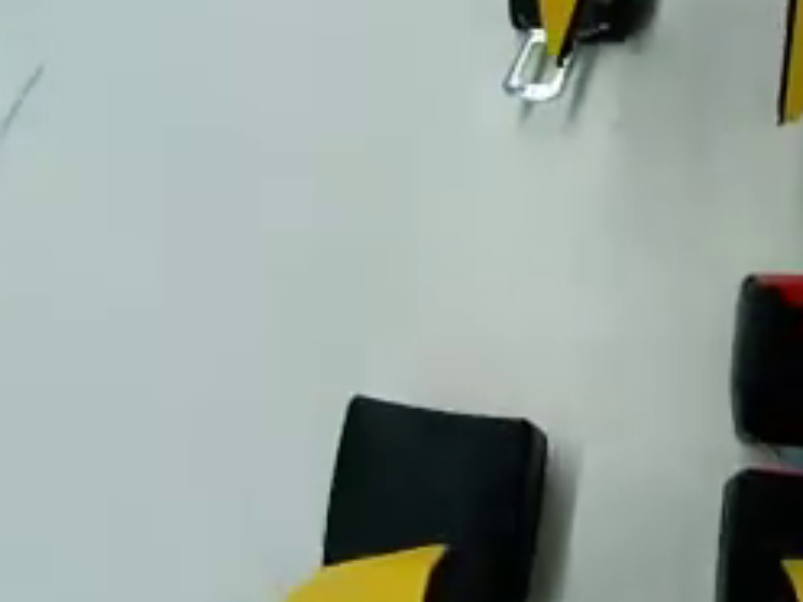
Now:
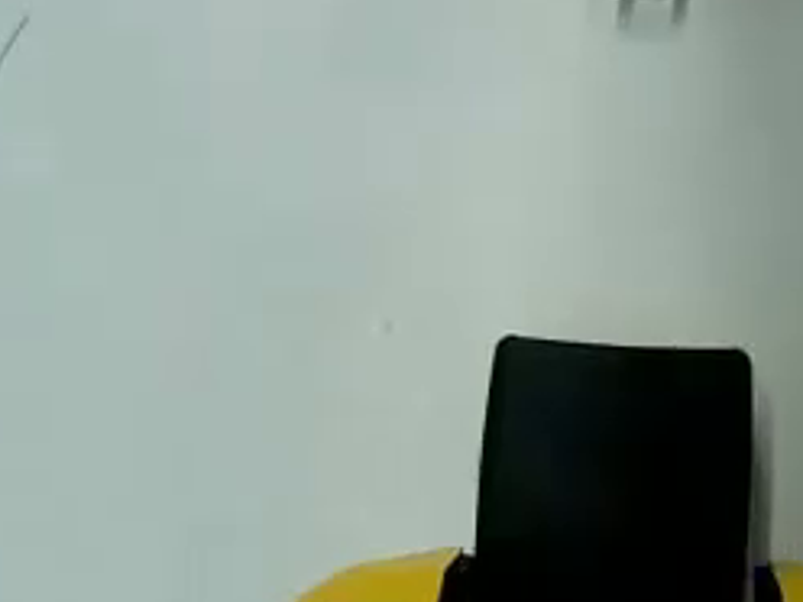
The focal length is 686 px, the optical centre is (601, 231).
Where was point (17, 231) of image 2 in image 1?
[41, 252]
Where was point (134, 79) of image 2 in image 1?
[141, 131]
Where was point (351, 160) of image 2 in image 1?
[300, 224]
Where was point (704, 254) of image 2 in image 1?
[557, 326]
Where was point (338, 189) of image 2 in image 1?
[288, 248]
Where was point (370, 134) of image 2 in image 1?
[317, 203]
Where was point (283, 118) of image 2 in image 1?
[253, 182]
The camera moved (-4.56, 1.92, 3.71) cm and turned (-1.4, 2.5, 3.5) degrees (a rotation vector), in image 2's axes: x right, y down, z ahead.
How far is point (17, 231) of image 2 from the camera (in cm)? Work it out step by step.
Match in image 1: (41, 252)
Lens distortion: too large to triangulate
Depth by eye ~ 18.1 cm
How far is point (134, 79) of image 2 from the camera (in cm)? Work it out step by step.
Match in image 1: (141, 131)
Lens distortion: too large to triangulate
Depth by eye ~ 21.3 cm
